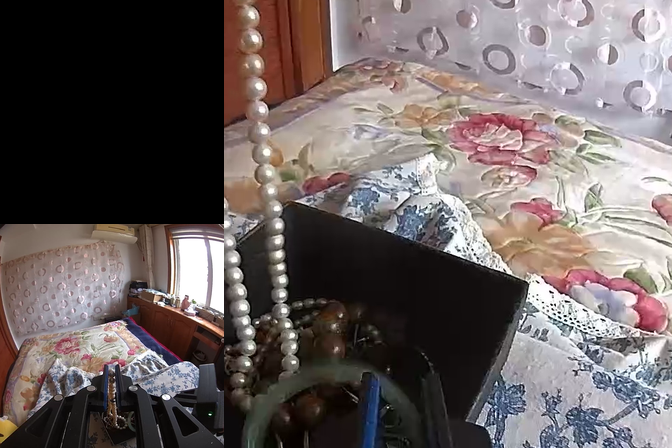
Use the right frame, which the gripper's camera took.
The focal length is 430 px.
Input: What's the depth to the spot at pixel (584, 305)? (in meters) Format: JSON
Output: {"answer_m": 0.60}
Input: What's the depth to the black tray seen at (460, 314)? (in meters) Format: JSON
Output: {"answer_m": 0.19}
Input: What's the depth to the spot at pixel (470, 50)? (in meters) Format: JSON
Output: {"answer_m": 1.92}
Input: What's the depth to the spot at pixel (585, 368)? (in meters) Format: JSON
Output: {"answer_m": 0.21}
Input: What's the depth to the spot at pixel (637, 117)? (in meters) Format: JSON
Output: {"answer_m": 1.78}
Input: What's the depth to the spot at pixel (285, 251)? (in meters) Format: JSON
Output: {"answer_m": 0.22}
